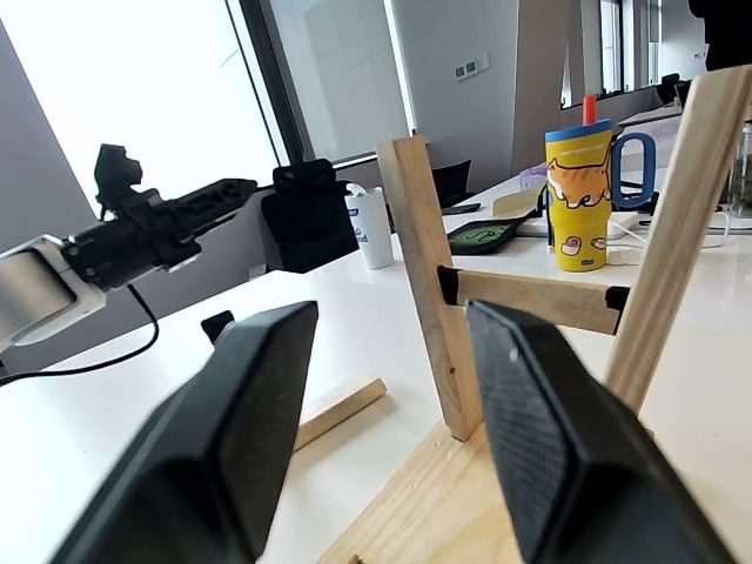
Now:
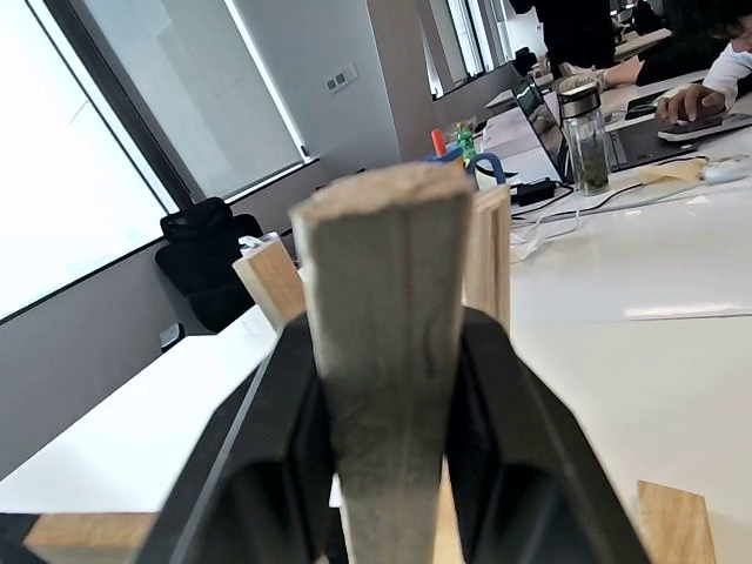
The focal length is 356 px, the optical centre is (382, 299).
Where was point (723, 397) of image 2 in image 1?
out of view
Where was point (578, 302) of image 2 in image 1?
[717, 311]
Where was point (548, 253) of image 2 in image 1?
hidden
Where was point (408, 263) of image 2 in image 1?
moved
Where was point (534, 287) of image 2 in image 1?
hidden
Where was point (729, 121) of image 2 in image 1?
out of view
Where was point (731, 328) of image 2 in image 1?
out of view
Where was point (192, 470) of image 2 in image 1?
on the gripper
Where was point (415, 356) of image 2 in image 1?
moved
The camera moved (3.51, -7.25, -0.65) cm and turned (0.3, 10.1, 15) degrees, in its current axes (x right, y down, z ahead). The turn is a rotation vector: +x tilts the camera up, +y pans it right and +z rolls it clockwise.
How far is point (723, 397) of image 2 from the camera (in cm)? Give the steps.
Same point in image 1: out of view, so can't triangulate
Estimated depth ≈ 27.4 cm
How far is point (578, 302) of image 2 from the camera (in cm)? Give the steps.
Same point in image 1: (717, 311)
Lens distortion: small
Without the rotation = (717, 311) rotated by (-0.3, -10.1, -15) degrees = (608, 243)
Disparity in y = 243 - 302 = -59 px
Pixels from centre = 243 - 299 = -56 px
Depth = (focal length × move down - pixels from centre × move ahead) / disparity = (356 × (-7.25) - (-56) × (-0.65)) / (-59) = (-2581 - 36.4) / (-59) = -2617.4 / (-59) = 44.4 cm
